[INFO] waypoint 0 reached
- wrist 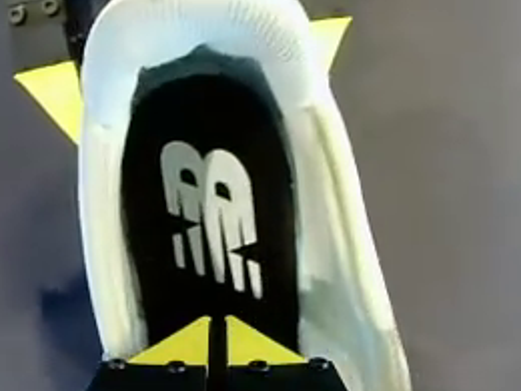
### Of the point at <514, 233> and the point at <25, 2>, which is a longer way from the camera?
The point at <514, 233>

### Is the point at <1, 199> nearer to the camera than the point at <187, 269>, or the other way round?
The point at <187, 269>

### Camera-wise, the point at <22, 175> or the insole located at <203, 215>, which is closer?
The insole located at <203, 215>

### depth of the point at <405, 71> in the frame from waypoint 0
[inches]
7.7in

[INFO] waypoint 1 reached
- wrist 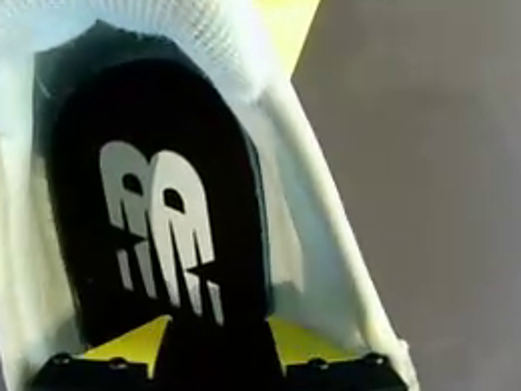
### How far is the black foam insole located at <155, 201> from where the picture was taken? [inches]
4.3in

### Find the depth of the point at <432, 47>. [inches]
6.7in

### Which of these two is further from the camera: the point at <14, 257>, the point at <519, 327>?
The point at <519, 327>

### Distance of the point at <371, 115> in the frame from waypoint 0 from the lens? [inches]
7.6in

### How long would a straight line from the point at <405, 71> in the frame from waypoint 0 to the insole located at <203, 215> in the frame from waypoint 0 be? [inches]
5.0in

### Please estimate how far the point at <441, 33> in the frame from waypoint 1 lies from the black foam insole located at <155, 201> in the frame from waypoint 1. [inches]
5.8in

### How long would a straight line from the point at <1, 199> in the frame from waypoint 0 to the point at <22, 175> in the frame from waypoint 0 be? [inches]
0.6in

